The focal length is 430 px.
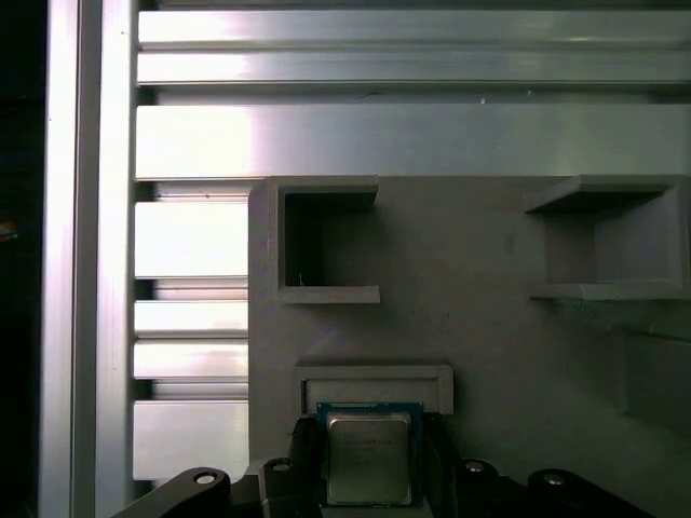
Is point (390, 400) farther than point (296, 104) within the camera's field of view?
No

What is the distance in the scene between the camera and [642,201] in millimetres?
139

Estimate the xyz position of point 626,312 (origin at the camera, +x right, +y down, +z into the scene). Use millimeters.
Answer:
(110, 19, 166)

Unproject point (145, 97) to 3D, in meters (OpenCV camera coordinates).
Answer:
(-0.084, -0.070, 0.178)

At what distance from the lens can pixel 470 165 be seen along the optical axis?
0.569 feet

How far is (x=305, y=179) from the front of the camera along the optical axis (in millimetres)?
131

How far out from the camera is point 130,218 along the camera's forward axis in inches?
6.83

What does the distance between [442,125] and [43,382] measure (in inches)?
7.54

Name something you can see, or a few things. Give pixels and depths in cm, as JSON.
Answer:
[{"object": "grey fixture plate", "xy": [491, 356], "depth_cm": 16.5}, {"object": "raised U-shaped holder", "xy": [373, 380], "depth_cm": 15.5}]

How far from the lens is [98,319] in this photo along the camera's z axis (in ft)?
0.563

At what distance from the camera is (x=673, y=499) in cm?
16.3

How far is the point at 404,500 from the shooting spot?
14.5 centimetres

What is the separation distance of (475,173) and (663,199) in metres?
0.065

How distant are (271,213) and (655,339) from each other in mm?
139

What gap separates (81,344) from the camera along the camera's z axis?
6.72 inches

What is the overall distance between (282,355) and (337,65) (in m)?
0.120

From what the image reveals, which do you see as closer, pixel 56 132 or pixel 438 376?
pixel 438 376
